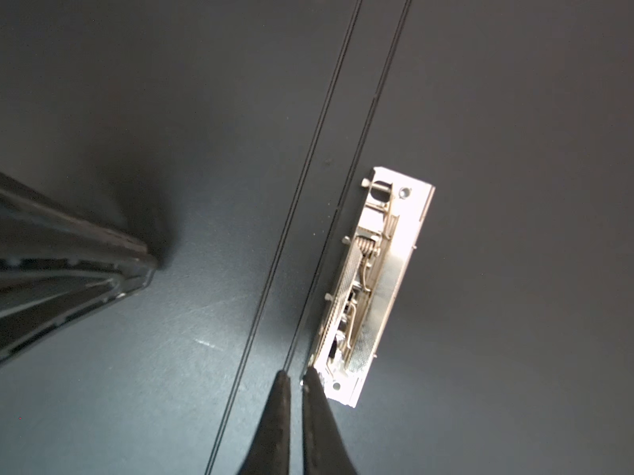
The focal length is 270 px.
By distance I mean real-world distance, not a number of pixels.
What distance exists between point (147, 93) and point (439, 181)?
5.31 inches

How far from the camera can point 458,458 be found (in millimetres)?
133

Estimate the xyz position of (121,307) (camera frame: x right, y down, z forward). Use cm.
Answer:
(-9.2, 3.1, 11.7)

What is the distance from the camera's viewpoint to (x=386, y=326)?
0.414 ft

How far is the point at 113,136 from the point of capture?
0.365 ft

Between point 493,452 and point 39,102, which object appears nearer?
point 39,102

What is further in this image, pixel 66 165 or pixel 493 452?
pixel 493 452

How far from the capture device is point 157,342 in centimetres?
12.0

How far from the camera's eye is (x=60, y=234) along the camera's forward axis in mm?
72

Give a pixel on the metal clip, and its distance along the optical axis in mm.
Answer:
(375, 284), 119 mm

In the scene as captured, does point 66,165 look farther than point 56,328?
Yes

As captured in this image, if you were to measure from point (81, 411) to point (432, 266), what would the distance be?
17.9 centimetres

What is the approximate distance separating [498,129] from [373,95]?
0.185ft

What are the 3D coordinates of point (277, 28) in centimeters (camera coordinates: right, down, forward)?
(-1.8, -8.5, 11.3)

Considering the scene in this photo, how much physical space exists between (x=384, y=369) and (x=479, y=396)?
0.149 feet

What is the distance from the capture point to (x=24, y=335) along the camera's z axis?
76 millimetres

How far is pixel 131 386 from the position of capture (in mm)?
121

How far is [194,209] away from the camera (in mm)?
116
